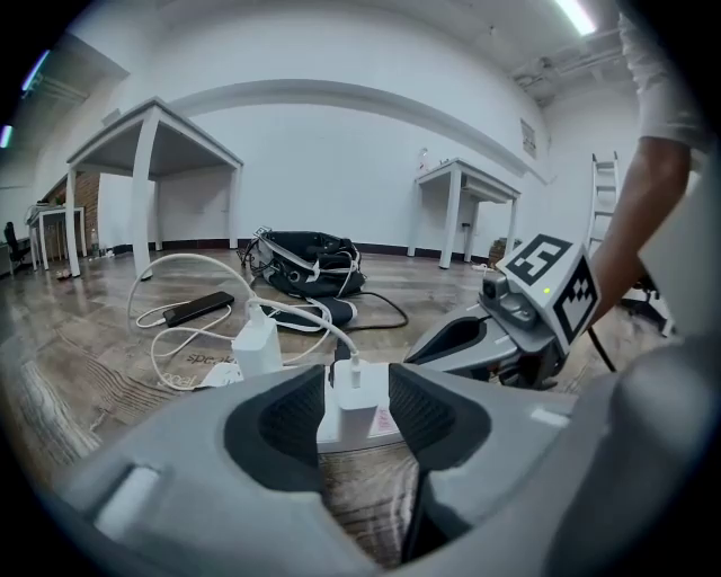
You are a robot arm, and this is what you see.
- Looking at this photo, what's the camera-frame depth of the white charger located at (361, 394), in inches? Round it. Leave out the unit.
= 4
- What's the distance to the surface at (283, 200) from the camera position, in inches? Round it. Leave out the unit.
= 50
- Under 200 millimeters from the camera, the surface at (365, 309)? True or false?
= false
